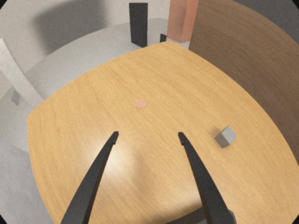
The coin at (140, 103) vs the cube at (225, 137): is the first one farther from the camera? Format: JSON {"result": true}
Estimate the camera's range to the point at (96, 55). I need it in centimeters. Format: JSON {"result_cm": 206.4}
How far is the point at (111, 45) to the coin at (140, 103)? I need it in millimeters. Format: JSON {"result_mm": 2753}
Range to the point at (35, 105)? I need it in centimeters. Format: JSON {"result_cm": 98.5}
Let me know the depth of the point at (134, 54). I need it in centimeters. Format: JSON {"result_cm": 34.5}
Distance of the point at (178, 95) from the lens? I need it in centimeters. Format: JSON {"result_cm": 25.1}
